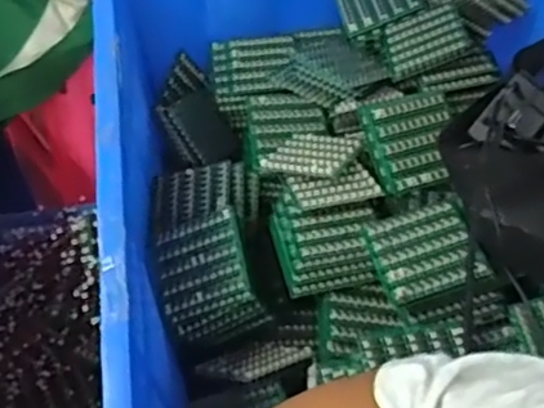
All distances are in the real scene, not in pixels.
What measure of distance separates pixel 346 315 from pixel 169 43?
41.7 centimetres

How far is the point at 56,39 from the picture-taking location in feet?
3.10

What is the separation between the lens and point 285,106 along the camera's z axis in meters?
0.78

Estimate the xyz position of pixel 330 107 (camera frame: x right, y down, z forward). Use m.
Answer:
(0.063, -0.104, 0.774)

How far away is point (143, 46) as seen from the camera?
0.87m

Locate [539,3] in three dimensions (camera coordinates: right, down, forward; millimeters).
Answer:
(299, -225, 786)

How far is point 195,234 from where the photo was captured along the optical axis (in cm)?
67.1

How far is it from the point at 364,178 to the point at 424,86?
147 millimetres

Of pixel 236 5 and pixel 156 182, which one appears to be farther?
pixel 236 5

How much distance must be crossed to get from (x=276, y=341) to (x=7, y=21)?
20.68 inches

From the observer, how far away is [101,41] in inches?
26.08

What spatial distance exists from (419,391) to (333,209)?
34.1 cm

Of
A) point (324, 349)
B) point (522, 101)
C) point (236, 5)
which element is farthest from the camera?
point (236, 5)

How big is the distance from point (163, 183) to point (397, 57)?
27.8cm

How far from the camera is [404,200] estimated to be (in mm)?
718

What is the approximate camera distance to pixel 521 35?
78.8 cm

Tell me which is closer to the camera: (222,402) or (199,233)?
(222,402)

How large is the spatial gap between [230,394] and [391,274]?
167mm

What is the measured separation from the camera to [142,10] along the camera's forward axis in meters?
0.83

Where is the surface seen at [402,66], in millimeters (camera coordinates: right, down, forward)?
(136, -143, 742)

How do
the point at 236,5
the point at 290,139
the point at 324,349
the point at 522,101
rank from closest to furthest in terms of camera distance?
the point at 522,101 < the point at 324,349 < the point at 290,139 < the point at 236,5

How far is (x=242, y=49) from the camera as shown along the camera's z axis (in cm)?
85.2
